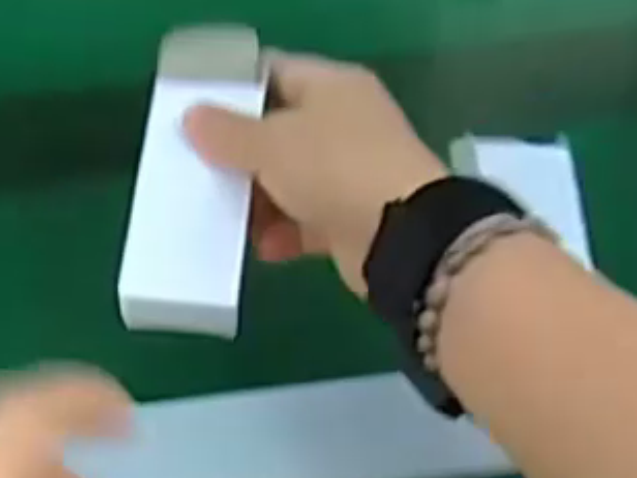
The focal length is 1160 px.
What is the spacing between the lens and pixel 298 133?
40.0cm

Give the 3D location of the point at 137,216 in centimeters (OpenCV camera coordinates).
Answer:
(-6.7, -0.8, 42.4)

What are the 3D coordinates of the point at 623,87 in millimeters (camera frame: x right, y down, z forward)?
(263, -130, 1034)

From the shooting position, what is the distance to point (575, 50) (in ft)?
3.404

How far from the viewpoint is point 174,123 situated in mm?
437

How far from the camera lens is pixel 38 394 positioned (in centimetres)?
24.4

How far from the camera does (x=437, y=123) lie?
3.606 feet

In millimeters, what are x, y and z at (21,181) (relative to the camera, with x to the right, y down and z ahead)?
(-212, -42, 819)

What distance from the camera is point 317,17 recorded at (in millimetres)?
1028

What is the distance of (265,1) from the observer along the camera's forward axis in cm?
98.8

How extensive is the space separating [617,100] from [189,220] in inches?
27.52

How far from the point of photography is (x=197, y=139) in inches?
16.84

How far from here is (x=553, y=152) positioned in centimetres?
54.9
